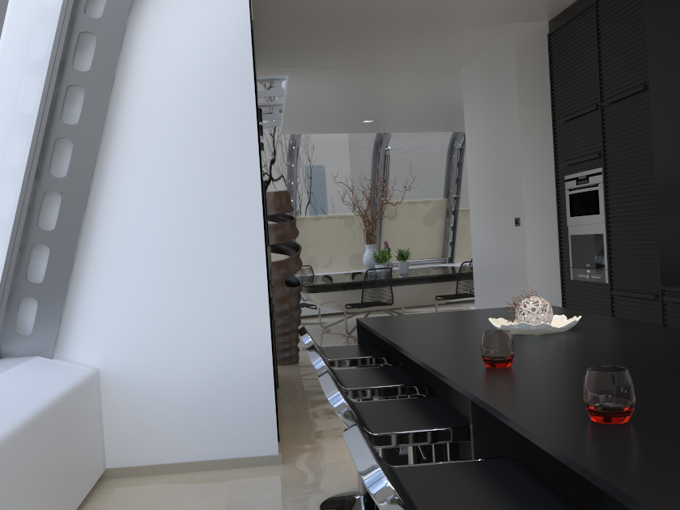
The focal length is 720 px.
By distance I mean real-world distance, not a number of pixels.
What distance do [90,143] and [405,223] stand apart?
9.50 m

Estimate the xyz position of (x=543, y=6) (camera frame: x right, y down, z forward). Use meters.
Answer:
(1.51, -1.85, 5.43)

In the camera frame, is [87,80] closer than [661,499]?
No

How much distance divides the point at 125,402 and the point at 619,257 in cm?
335

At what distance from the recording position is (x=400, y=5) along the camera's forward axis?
514 cm

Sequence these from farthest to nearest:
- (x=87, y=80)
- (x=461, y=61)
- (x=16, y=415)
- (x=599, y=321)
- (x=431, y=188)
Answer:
(x=431, y=188)
(x=461, y=61)
(x=87, y=80)
(x=599, y=321)
(x=16, y=415)

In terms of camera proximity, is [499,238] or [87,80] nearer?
[87,80]

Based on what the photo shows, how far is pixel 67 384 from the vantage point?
3441mm

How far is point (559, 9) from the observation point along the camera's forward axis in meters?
5.52

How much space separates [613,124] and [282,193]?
353 cm

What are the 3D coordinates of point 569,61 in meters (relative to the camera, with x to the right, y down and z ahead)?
(1.73, -1.46, 5.50)

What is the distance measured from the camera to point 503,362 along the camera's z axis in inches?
81.5

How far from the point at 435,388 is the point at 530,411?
1908 millimetres

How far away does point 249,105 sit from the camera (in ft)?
13.3

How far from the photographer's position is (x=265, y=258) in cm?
408

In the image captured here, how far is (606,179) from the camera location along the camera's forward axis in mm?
5044

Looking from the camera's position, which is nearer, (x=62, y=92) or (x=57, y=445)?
(x=57, y=445)

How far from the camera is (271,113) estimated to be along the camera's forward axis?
1069cm

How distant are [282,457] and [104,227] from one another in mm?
1691

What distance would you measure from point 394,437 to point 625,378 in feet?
2.17

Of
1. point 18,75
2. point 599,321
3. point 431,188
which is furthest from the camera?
point 431,188

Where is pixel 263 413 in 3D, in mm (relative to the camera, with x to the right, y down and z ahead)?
(-438, 905, 4081)

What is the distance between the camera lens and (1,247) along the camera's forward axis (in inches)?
142
